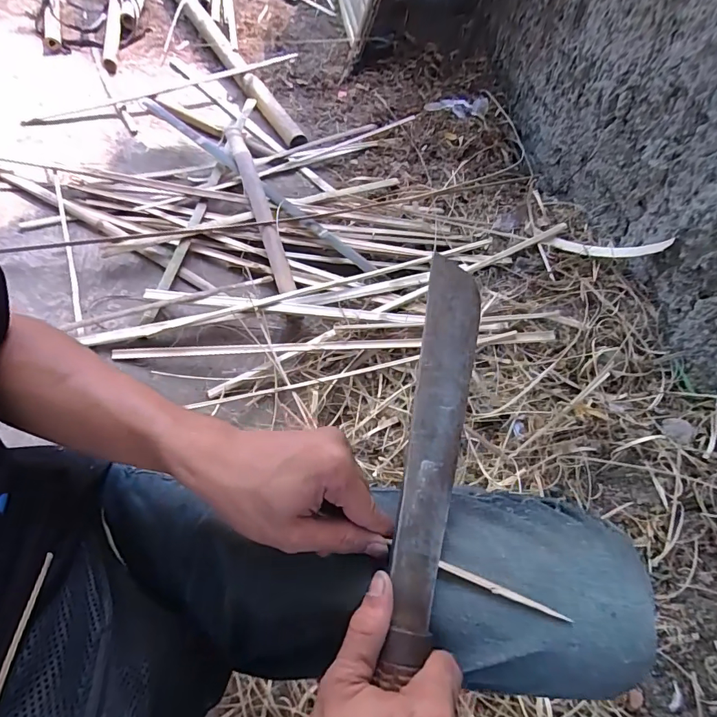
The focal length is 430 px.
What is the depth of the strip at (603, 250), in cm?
95.1
